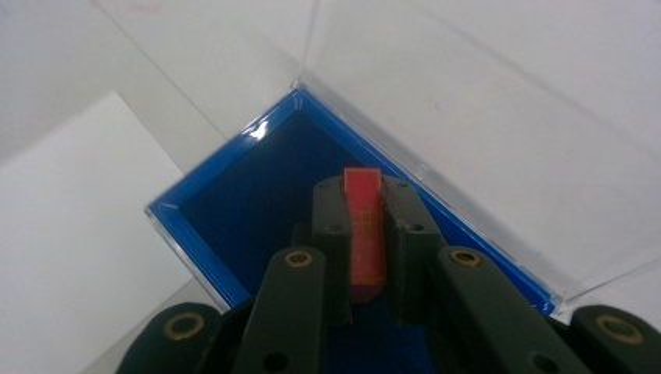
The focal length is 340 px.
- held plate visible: No
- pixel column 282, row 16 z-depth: 7.6 inches
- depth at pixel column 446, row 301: 2.5 inches
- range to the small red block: 3.7 inches
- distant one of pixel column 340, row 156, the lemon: Not found
